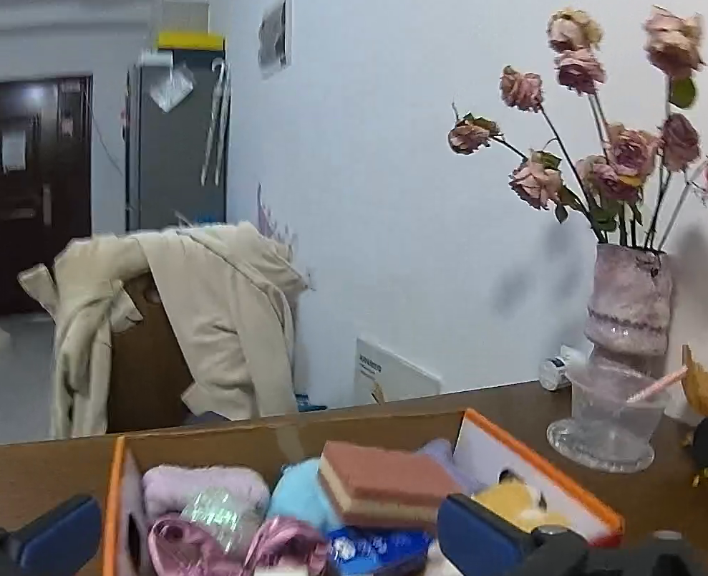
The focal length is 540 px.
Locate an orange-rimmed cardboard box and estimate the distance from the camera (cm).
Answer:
[535,463], 39.9 cm

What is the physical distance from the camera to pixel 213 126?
2.870m

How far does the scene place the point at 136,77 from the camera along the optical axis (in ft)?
8.598

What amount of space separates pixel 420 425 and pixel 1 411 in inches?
96.68

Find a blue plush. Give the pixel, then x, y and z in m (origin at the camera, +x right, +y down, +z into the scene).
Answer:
(297,495), at (-0.042, 0.160, 0.392)

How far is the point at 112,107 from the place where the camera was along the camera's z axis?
13.243 feet

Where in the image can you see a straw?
[659,384]

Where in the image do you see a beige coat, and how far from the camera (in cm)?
(195, 326), 105.1 cm

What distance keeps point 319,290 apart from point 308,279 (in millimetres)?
103

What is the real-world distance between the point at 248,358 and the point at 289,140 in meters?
1.272

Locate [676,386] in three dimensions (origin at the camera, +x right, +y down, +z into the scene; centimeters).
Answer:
(50.9, 13.0, 71.5)

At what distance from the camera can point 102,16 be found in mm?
3636

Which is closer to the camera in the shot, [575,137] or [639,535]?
[639,535]

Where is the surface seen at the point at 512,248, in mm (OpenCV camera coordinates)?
(326, -87, 1064)

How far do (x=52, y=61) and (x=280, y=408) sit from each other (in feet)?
13.559

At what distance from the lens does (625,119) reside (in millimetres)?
783

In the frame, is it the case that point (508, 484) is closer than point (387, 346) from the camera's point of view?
Yes

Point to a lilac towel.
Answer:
[195,489]

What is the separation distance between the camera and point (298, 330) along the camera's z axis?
2.099 metres

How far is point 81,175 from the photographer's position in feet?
13.245

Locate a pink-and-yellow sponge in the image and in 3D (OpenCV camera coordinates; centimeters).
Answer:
(388, 483), at (2.6, 13.3, 35.1)

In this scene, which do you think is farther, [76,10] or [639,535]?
[76,10]

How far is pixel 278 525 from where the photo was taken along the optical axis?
31.8cm
